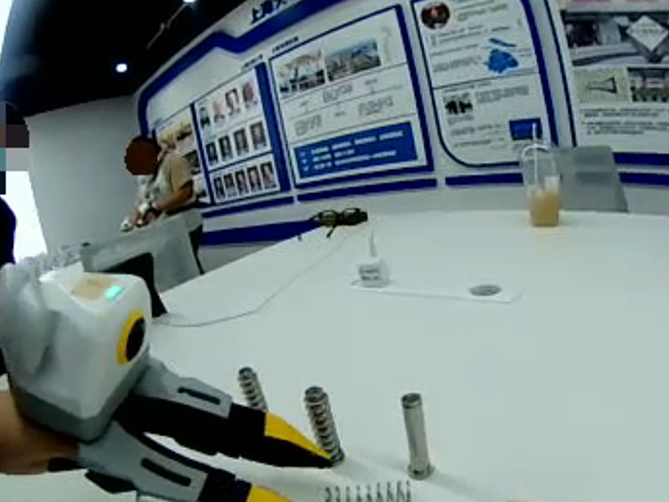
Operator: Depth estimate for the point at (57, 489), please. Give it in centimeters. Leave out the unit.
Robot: 24.7
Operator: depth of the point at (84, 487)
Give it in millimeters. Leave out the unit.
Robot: 250
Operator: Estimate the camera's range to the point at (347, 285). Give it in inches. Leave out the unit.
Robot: 25.1
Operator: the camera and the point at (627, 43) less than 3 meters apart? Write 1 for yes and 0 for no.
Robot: 1
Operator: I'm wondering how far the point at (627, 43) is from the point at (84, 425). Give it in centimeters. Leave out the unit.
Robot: 226.9
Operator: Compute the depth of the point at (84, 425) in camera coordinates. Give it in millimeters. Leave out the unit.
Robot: 145
